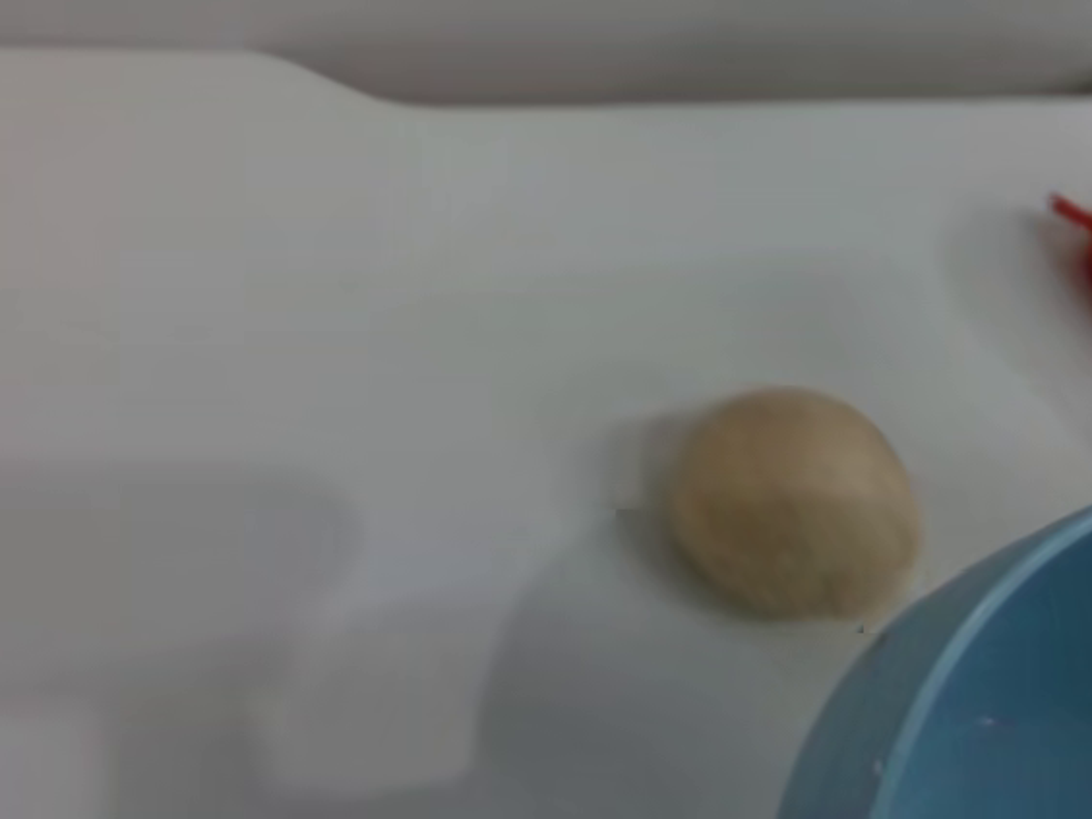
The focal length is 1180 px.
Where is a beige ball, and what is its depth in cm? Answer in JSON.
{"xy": [794, 510], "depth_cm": 28.3}
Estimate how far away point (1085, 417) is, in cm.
39.0
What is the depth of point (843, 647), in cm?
31.6
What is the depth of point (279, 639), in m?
0.272
